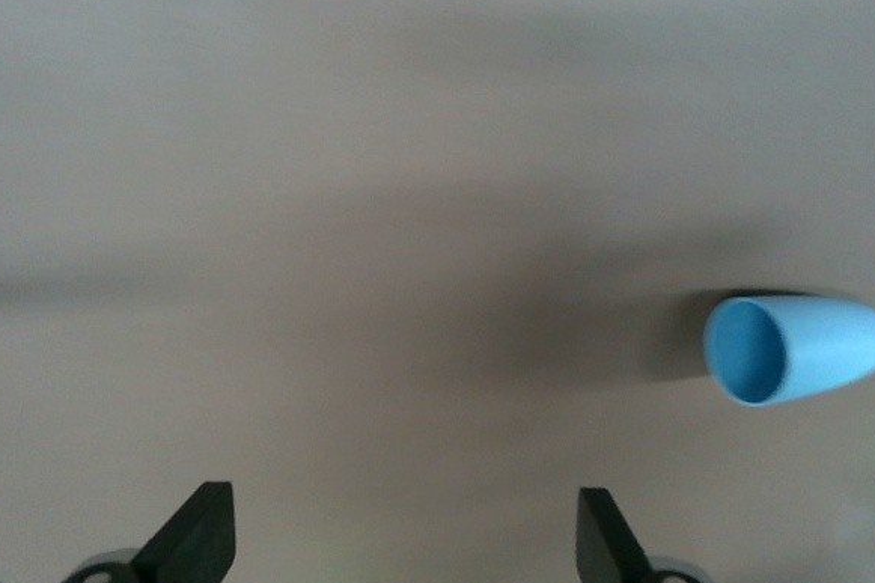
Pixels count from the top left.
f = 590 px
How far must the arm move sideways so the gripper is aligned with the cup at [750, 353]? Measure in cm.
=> That's 24.2 centimetres to the right.
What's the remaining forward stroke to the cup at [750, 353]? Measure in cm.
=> The cup at [750, 353]: 27.5 centimetres.
